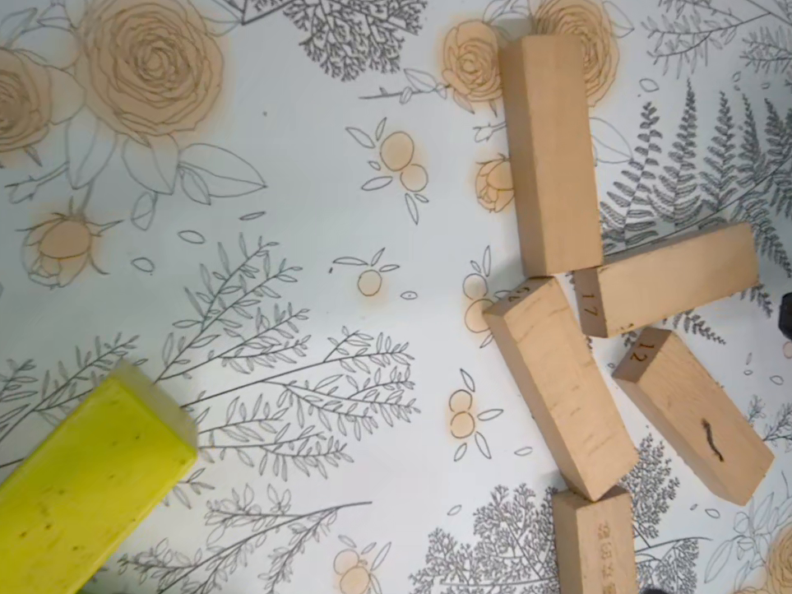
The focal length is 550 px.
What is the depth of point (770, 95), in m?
0.237
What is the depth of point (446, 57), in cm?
18.9
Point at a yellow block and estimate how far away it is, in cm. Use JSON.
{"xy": [53, 522], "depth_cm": 13.0}
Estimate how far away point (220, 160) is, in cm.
16.7
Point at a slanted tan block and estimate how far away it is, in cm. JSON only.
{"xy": [536, 333], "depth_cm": 18.9}
